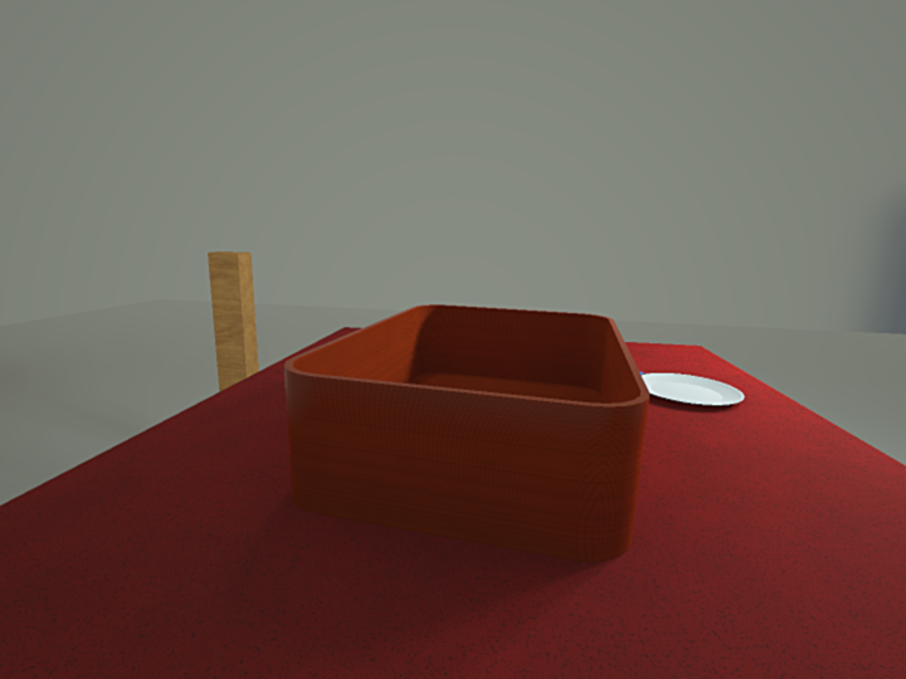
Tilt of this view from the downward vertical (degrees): 78
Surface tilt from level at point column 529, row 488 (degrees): 90
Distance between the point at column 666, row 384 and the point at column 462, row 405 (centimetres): 48.9
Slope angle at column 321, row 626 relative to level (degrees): 0
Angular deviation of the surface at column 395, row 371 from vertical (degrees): 0
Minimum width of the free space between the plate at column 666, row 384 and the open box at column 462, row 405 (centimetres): 5.5
